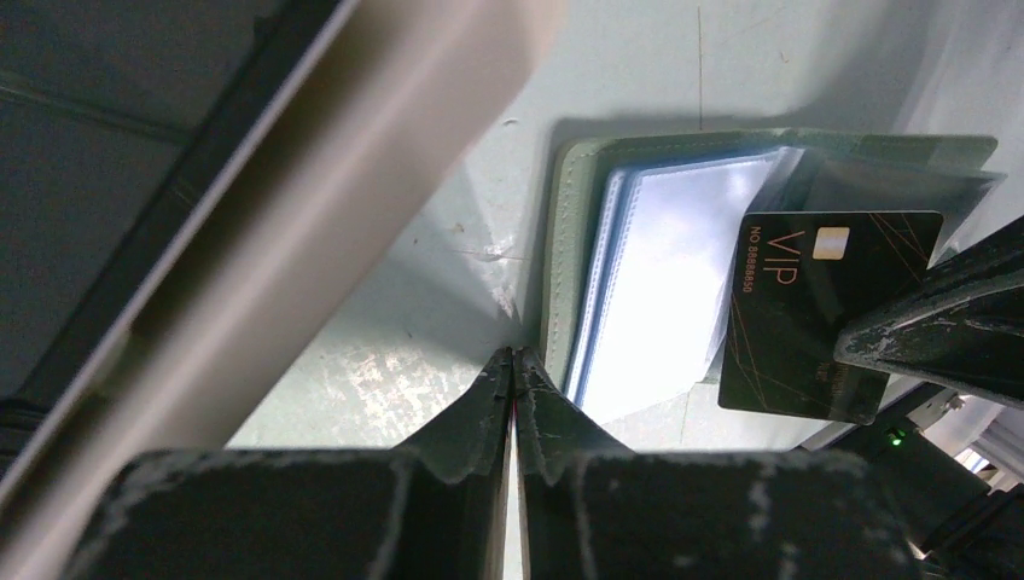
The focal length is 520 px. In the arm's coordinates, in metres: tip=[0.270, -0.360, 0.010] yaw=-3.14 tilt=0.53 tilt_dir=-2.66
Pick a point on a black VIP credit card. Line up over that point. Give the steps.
Black VIP credit card: at (826, 265)
Going straight down, the gripper lands at: (508, 354)
Offset right in the image ≈ 0.099 m
Offset up in the image ≈ 0.015 m
Image right, in the arm's axes = (cos(yaw), sin(yaw)) = (cos(-3.14), sin(-3.14)) = (-1.000, -0.002)
Image up, in the arm's axes = (-sin(yaw), cos(yaw)) = (0.002, -1.000)
Move = offset right × image right + offset up × image up = 0.099 × (-1.000, -0.002) + 0.015 × (0.002, -1.000) = (-0.099, -0.015) m
New position = tip + move = (0.270, -0.360) + (-0.099, -0.015) = (0.171, -0.375) m
Distance to move = √((-0.099)² + (-0.015)²) = 0.100 m
Lined up to begin with (within 0.02 m)? 0.100 ≥ 0.02, so no
